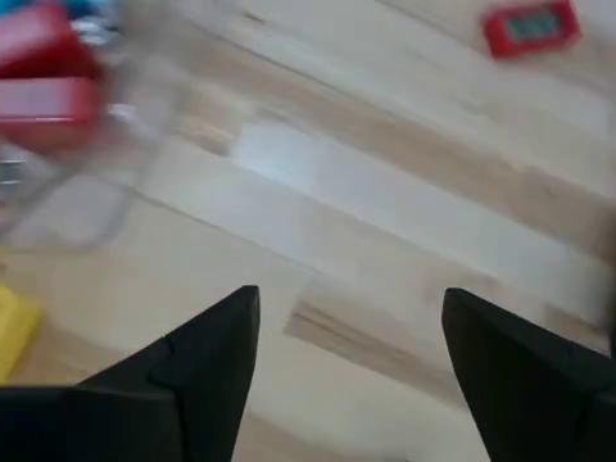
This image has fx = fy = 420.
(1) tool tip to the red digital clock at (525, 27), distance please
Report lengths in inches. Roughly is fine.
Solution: 12 inches from the fingertips.
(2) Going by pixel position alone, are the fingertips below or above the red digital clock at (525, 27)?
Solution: In the picture, the fingertips are below the red digital clock at (525, 27).
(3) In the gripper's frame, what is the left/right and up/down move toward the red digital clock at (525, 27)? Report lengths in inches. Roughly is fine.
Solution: It's 6 inches right and 4 inches up.
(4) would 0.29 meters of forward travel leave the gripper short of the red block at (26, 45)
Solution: No
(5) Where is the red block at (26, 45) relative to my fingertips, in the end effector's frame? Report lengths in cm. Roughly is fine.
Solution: You'd move 17 centimeters left, 7 centimeters up and 15 centimeters forward.
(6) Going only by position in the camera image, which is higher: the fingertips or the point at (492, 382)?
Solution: In the camera image, the fingertips appear higher than the point at (492, 382).
